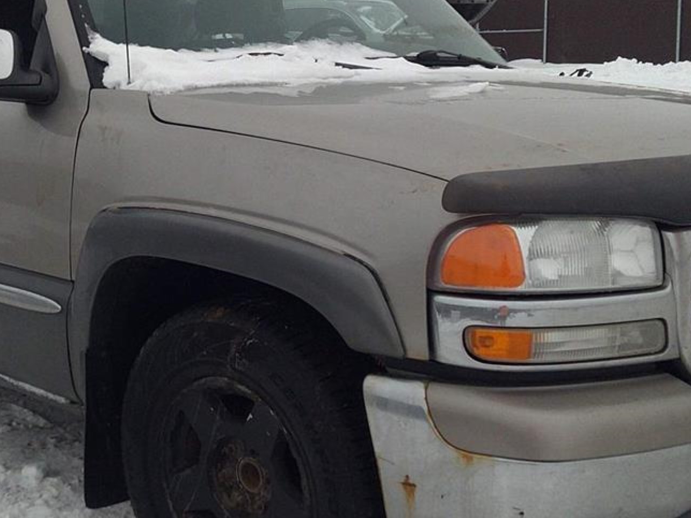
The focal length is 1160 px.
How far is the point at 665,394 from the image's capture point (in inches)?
93.3

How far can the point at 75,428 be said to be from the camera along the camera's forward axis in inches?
169

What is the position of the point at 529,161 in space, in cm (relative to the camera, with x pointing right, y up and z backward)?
(36, 19, -237)

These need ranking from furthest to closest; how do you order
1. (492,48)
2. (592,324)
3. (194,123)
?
(492,48)
(194,123)
(592,324)

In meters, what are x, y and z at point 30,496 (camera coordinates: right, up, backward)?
(-1.00, -0.76, -3.63)

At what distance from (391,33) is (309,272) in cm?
152

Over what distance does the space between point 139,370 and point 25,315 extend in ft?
1.69

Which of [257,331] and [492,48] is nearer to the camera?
[257,331]

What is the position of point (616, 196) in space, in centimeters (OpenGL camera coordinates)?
(52, 12, -233)

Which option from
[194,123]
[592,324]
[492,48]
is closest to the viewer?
[592,324]

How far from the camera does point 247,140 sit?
8.63 feet

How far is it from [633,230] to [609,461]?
0.45 m

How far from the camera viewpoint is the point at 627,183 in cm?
236

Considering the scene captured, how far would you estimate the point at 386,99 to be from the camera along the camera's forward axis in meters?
2.88

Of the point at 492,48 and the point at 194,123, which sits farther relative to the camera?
the point at 492,48

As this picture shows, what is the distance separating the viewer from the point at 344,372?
251 cm

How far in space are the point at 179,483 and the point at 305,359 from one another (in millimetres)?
583

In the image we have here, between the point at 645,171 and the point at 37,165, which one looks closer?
the point at 645,171

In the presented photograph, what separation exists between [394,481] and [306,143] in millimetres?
744

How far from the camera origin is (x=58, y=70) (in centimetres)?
308

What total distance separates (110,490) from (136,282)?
0.63 m

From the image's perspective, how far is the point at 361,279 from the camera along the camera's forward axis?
7.72ft

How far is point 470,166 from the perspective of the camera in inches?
92.6
